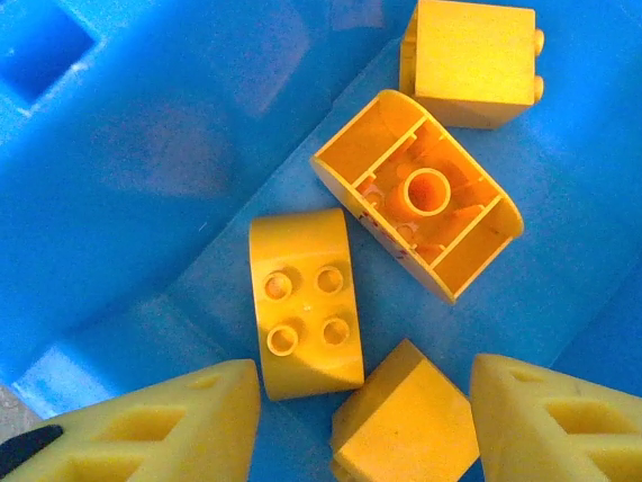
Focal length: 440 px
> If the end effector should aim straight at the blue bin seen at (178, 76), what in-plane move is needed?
29 mm left, 62 mm up
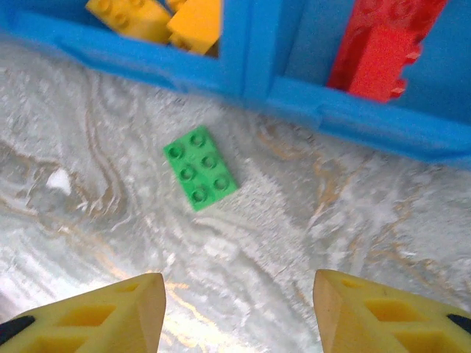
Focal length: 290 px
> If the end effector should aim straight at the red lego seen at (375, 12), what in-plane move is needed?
75 mm right, 87 mm up
